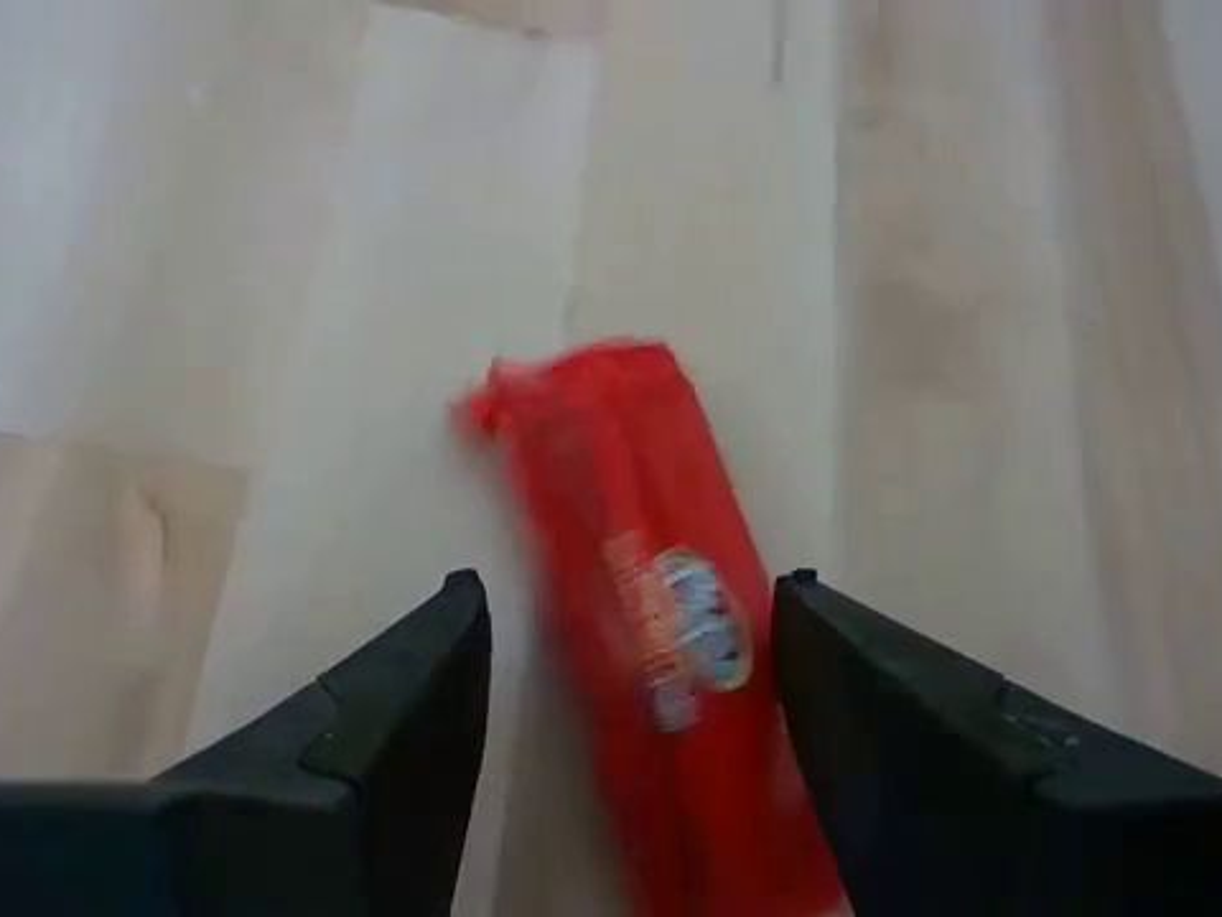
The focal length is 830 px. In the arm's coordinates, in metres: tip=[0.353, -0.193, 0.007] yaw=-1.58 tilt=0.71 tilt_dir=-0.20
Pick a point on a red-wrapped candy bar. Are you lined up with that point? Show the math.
Red-wrapped candy bar: at (660, 635)
Going straight down, the gripper lands at: (635, 610)
Error right in the picture ≈ 0.002 m
Error up in the picture ≈ -0.004 m
Picture right, in the arm's axes = (cos(yaw), sin(yaw)) = (cos(-1.58), sin(-1.58)) = (-0.009, -1.000)
Picture up, in the arm's axes = (-sin(yaw), cos(yaw)) = (1.000, -0.009)
Move = error right × picture right + error up × picture up = 0.002 × (-0.009, -1.000) + (-0.004) × (1.000, -0.009) = (-0.004, -0.002) m
New position = tip + move = (0.353, -0.193) + (-0.004, -0.002) = (0.349, -0.195) m
Length of the move = √((-0.004)² + (-0.002)²) = 0.004 m
Lined up (within 0.02 m)? 0.004 < 0.02, so yes
